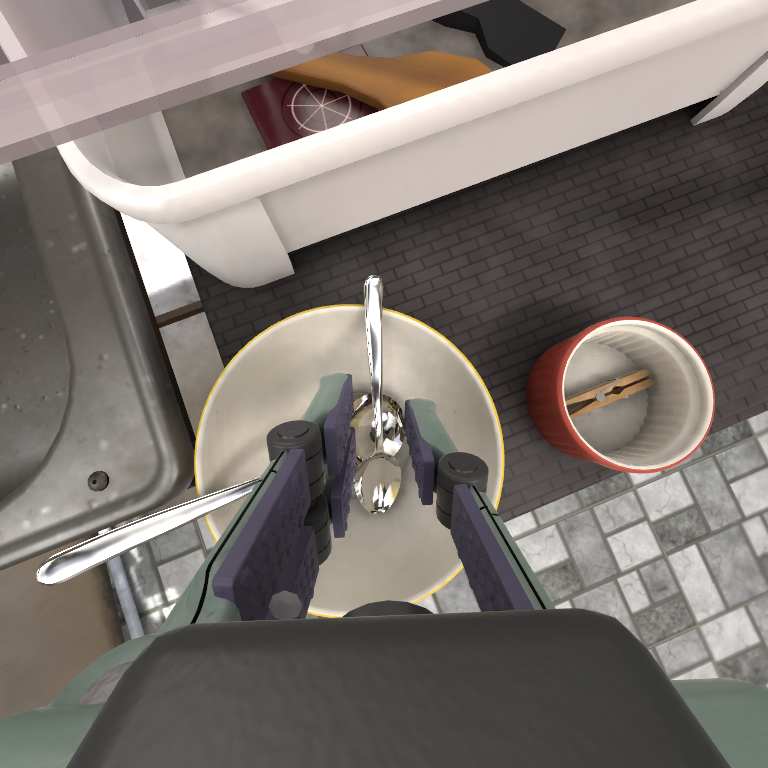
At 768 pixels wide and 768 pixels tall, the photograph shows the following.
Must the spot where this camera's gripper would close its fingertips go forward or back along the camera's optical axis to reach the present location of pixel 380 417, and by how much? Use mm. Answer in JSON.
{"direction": "forward", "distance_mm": 41}

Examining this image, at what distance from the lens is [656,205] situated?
0.244 m

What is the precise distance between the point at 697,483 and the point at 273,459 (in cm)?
129.2

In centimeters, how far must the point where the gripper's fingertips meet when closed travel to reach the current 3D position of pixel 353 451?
1.7

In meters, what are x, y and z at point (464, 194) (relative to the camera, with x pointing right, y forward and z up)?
(0.061, 0.243, 0.143)

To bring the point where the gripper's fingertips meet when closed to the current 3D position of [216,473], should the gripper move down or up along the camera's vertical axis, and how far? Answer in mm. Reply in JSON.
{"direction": "down", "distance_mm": 24}

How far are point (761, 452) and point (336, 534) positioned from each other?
1.409 meters

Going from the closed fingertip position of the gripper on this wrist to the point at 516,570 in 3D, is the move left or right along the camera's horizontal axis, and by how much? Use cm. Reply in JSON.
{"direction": "right", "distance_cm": 2.8}

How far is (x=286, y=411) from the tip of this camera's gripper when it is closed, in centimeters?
9.3

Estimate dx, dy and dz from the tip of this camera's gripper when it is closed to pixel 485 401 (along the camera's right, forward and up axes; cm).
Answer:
(5.2, 2.8, 1.3)

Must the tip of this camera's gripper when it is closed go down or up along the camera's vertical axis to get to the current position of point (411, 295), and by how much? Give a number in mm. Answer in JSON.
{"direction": "up", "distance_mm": 87}

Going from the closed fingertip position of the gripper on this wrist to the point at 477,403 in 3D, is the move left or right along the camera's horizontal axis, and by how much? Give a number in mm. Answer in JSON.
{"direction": "right", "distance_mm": 50}

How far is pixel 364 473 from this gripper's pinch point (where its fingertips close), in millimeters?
71

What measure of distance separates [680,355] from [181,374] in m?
1.083

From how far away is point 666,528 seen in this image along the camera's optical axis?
36.11 inches

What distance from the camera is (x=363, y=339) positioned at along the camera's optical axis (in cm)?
18.9

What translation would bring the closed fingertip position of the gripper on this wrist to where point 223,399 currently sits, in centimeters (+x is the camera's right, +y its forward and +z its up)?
(-8.0, 3.2, 1.4)

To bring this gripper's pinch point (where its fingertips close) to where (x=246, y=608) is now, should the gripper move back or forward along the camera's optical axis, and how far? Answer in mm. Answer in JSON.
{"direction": "back", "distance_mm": 77}

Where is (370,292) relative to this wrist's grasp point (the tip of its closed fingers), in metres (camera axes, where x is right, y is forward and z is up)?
(-0.005, 0.024, 0.066)

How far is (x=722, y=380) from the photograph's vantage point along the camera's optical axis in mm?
230
